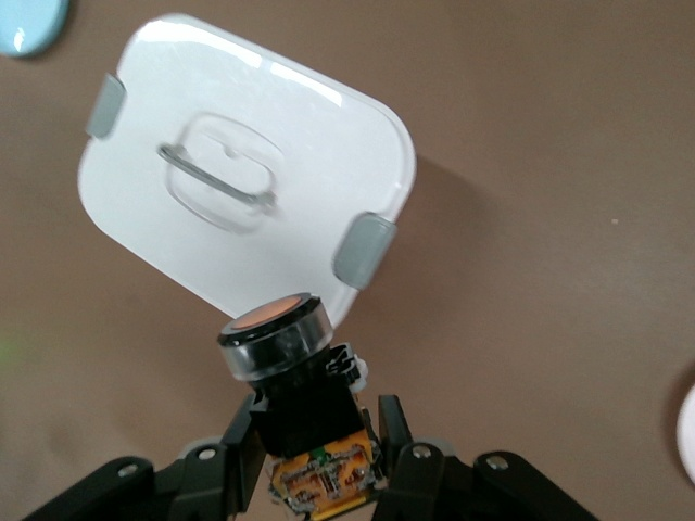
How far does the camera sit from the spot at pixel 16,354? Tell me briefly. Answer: The spot at pixel 16,354 lies at roughly 68.9 cm from the camera.
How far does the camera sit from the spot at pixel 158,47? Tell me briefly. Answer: The spot at pixel 158,47 lies at roughly 41.3 cm from the camera.
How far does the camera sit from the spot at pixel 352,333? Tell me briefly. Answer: The spot at pixel 352,333 lies at roughly 53.0 cm from the camera.
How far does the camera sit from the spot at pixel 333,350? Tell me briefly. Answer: The spot at pixel 333,350 lies at roughly 14.4 cm from the camera.
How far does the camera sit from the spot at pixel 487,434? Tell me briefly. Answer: The spot at pixel 487,434 lies at roughly 48.8 cm from the camera.
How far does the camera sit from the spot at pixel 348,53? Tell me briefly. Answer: The spot at pixel 348,53 lies at roughly 52.1 cm from the camera.
